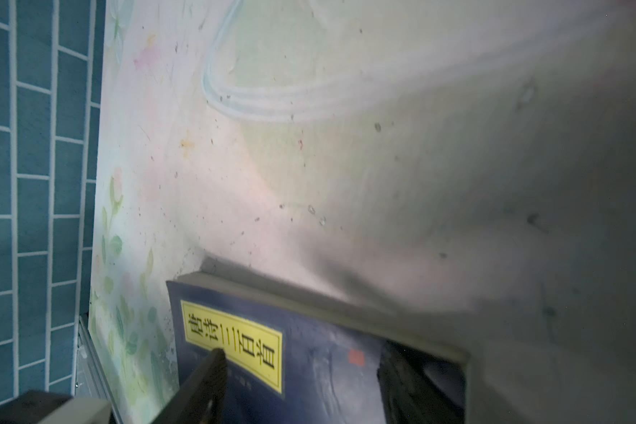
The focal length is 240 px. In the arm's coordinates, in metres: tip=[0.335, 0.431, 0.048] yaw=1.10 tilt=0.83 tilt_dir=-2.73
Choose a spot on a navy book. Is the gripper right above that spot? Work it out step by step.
Navy book: at (321, 354)
Going straight down, the gripper lands at: (321, 341)
Gap right in the picture ≈ -0.001 m
Gap up in the picture ≈ -0.006 m
Picture right, in the arm's axes = (cos(yaw), sin(yaw)) = (cos(1.10), sin(1.10)) = (0.454, 0.891)
Picture up, in the arm's axes = (-sin(yaw), cos(yaw)) = (-0.891, 0.454)
Move = gap right * picture right + gap up * picture up = -0.001 * (0.454, 0.891) + (-0.006) * (-0.891, 0.454) = (0.005, -0.004) m
New position = tip + move = (0.335, 0.431) + (0.005, -0.004) = (0.340, 0.427) m
Distance to move = sqrt(0.005^2 + (-0.004)^2) = 0.006 m
Lined up (within 0.02 m)? 0.006 < 0.02, so yes
